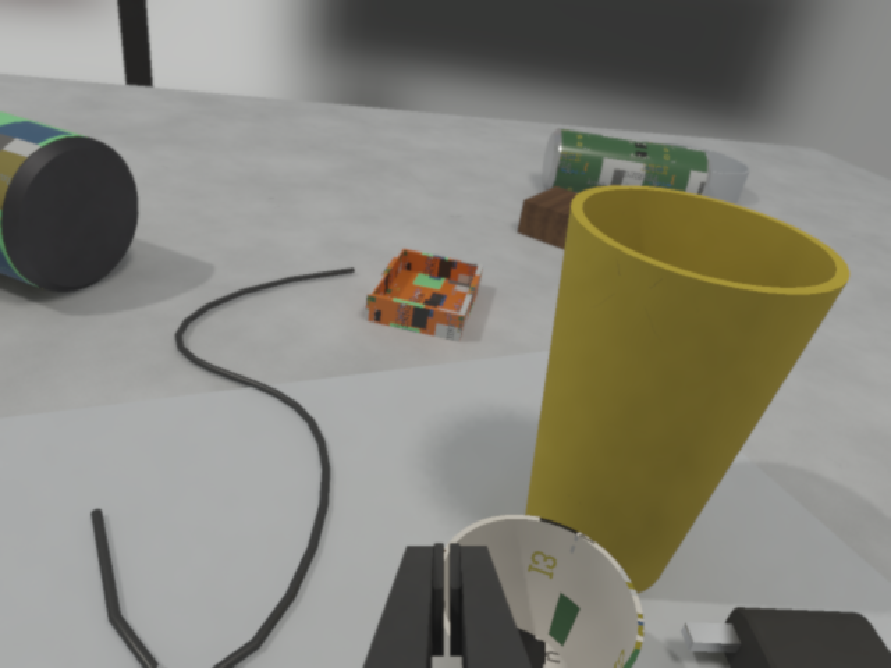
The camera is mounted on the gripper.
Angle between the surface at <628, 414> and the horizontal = 85 deg
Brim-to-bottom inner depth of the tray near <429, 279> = 0.5 inches
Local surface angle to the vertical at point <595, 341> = 5 deg
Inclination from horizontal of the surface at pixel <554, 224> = 90 deg
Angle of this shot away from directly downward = 60 deg
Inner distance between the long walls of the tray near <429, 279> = 1.8 inches
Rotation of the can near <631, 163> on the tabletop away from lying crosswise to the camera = 1 deg
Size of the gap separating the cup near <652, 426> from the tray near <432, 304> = 4.1 inches
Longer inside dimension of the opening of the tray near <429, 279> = 2.4 inches
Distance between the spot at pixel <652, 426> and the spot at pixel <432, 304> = 8.0 inches
